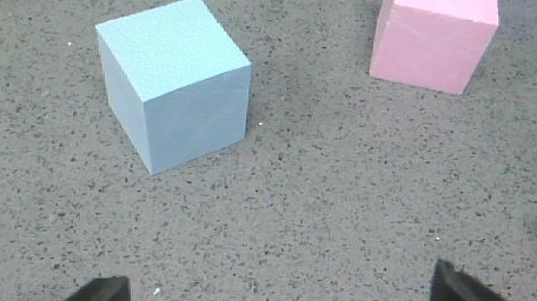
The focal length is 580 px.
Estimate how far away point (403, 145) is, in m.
0.353
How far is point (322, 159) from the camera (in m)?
0.339
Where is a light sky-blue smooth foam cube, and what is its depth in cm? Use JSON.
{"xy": [177, 73], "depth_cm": 28.4}
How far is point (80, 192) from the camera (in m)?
0.309
